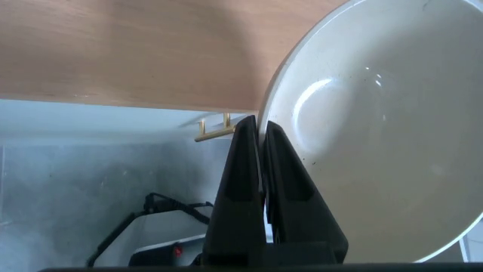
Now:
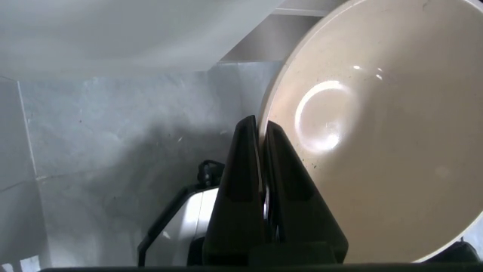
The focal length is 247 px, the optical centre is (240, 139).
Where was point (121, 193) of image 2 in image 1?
[75, 237]
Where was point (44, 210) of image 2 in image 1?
[0, 253]
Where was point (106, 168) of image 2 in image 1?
[66, 215]
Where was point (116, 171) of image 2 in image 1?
[74, 218]
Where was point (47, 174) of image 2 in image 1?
[11, 220]
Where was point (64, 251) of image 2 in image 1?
out of view
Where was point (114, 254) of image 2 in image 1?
out of view
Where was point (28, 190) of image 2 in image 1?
out of view
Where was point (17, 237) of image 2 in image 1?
out of view
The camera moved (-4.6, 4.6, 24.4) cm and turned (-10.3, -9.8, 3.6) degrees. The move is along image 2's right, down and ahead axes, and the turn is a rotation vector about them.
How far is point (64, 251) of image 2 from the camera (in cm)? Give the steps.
In image 1: out of view, so can't triangulate
Depth ≈ 64.5 cm
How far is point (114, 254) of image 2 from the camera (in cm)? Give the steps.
In image 1: out of view, so can't triangulate
Depth ≈ 70.5 cm
